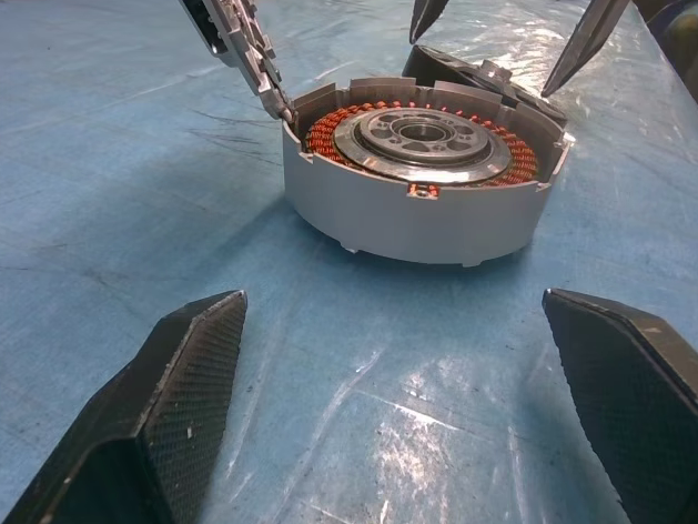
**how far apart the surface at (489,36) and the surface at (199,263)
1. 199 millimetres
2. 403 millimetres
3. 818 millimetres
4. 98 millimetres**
2

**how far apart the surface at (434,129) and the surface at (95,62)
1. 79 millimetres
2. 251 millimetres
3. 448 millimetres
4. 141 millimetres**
2

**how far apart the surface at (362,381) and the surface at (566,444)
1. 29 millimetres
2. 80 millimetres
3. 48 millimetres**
3

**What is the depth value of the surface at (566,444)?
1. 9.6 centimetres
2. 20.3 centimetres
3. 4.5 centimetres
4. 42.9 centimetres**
1

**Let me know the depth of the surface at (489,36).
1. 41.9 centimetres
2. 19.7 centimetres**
1

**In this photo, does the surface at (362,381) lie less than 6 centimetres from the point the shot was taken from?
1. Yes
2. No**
2

